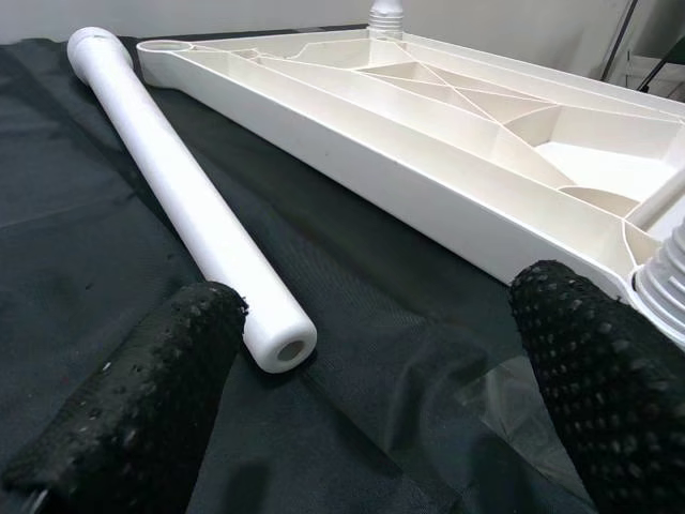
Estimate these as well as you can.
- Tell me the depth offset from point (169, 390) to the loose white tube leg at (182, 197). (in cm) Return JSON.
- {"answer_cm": 15.8}
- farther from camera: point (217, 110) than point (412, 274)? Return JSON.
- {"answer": true}
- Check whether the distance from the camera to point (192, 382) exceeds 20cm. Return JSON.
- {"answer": false}
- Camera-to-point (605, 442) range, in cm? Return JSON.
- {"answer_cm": 6.6}
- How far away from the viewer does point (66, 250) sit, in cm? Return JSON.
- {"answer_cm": 22.2}
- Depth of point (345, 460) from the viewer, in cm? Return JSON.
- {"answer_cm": 14.4}
